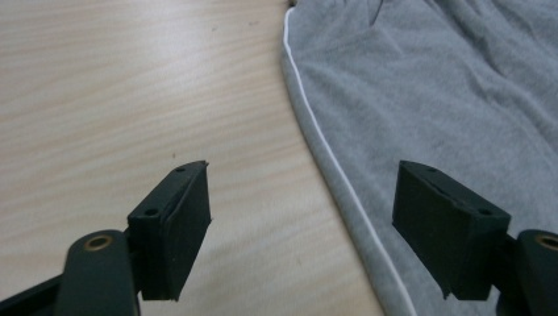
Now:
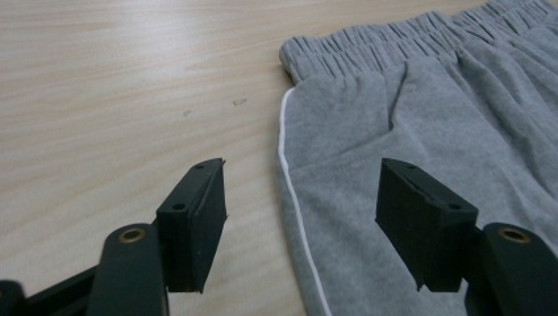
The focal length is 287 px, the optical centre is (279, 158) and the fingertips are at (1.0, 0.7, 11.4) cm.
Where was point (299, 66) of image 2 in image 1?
out of view
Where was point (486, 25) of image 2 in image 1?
out of view
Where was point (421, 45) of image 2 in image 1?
out of view
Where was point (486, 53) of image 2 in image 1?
out of view
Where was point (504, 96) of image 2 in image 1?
[466, 9]
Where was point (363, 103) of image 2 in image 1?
[349, 13]
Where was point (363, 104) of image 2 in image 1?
[349, 14]
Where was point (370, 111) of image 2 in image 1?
[354, 20]
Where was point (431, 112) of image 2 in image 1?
[405, 24]
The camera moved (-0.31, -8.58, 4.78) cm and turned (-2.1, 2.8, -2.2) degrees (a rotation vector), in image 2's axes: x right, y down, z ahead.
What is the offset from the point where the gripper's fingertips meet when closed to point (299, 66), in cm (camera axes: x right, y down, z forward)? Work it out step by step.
Match in image 1: out of view, so can't triangulate
Depth ~ 18.5 cm
Right of the camera = (x - centre x) * depth / focal length = (299 - 279) * 18.5 / 287 = 1.3 cm
Down from the camera = (y - centre y) * depth / focal length = (66 - 158) * 18.5 / 287 = -5.9 cm
From the fingertips = (right, down, depth) - fingertips = (1.3, -5.9, 18.5) - (1.0, 0.7, 11.4) = (0.3, -6.6, 7.1) cm
Would the fingertips close on that exact spot? no
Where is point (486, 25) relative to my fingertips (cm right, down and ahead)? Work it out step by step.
Match in image 1: out of view, so can't triangulate
Depth ~ 23.8 cm
Right of the camera ~ 17.4 cm
Down from the camera ~ -11.1 cm
From the fingertips = (right, down, depth) - fingertips = (17.4, -11.1, 23.8) - (1.0, 0.7, 11.4) = (16.4, -11.8, 12.4) cm
Would the fingertips close on that exact spot? no
